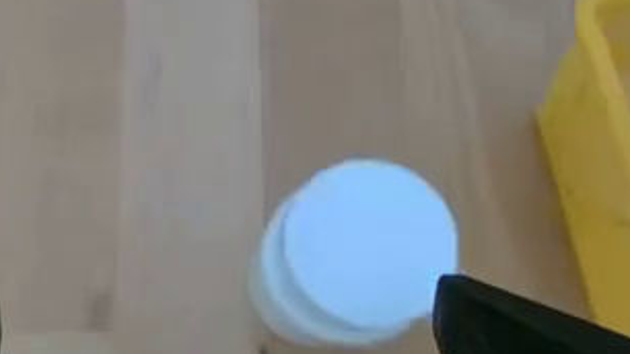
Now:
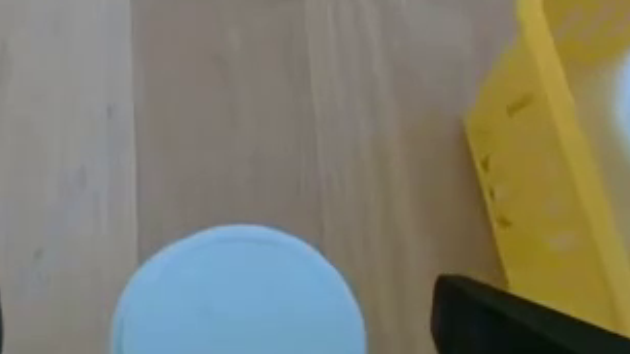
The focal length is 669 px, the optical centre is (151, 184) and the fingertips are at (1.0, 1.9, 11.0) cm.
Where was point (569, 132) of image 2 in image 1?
[619, 118]
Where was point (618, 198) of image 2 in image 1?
out of view
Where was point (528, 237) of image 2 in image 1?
[588, 203]
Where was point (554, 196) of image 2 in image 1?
[607, 165]
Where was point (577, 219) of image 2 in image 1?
[627, 189]
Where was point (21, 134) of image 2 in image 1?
[171, 127]
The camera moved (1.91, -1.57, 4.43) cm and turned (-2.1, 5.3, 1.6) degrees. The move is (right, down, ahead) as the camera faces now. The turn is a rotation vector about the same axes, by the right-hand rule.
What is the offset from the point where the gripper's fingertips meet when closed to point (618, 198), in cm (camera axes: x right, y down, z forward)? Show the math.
Same point in image 1: out of view, so can't triangulate
Depth by eye ≈ 12.5 cm
Right of the camera = (x - centre x) × depth / focal length = (618 - 151) × 12.5 / 669 = 8.7 cm
Down from the camera = (y - centre y) × depth / focal length = (198 - 184) × 12.5 / 669 = 0.3 cm
Offset = (right, down, depth) - fingertips = (8.7, 0.3, 12.5) - (1.0, 1.9, 11.0) = (7.7, -1.6, 1.5) cm
Between the fingers? no
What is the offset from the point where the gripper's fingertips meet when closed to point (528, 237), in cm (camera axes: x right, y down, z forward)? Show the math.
Same point in image 1: (588, 203)
Lens distortion: small
With the camera's turn undone = (588, 203) rotated by (2.1, -5.3, -1.6) degrees = (505, 167)
Disparity in y = 167 - 237 = -70 px
Pixels from centre = 167 - 184 = -17 px
Depth = (focal length × move down - pixels from centre × move ahead) / disparity = (669 × (-1.57) - (-17) × 4.43) / (-70) = (-1050.33 - (-75.31)) / (-70) = -975.02 / (-70) = 13.9 cm
Right of the camera = (x - centre x) × depth / focal length = (528 - 151) × 13.9 / 669 = 7.8 cm
Down from the camera = (y - centre y) × depth / focal length = (237 - 184) × 13.9 / 669 = 1.1 cm
Offset = (right, down, depth) - fingertips = (7.8, 1.1, 13.9) - (1.0, 1.9, 11.0) = (6.8, -0.8, 2.9) cm
Between the fingers? no
